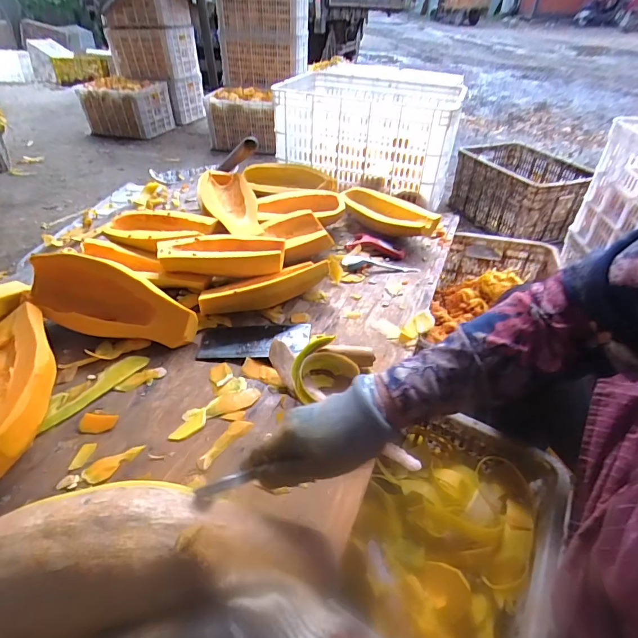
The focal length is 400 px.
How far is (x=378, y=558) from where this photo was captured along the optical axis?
1.877 feet

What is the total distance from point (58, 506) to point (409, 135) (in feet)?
3.74

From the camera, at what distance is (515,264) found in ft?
3.83

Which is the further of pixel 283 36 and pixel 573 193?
pixel 283 36

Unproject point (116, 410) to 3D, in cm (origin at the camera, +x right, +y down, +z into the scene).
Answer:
(-26.6, 12.0, 52.6)

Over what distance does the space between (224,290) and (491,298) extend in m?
0.72

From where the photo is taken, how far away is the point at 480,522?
55.6cm

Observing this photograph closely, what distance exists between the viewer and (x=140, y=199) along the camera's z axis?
1034 millimetres

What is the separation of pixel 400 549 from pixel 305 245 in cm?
53.7

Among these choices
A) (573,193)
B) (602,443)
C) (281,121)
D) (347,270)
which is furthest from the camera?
(573,193)

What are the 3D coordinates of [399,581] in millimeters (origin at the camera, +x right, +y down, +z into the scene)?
(109, 353, 540)

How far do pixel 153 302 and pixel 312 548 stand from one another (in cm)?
42.3

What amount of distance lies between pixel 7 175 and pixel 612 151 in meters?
2.75

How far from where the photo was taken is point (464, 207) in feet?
6.25

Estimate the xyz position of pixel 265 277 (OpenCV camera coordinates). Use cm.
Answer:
(-9.8, -7.6, 73.3)

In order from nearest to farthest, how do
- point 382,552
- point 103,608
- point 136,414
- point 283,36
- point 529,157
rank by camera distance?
point 103,608, point 136,414, point 382,552, point 529,157, point 283,36

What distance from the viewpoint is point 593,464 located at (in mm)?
434

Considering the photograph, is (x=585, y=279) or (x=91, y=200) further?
(x=91, y=200)

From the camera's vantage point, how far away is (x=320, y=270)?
69.4 centimetres

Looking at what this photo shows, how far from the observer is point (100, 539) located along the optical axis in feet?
0.97

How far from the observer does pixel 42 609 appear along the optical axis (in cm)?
28.1

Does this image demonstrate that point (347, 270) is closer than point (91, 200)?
Yes

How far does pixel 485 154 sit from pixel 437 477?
168.9cm
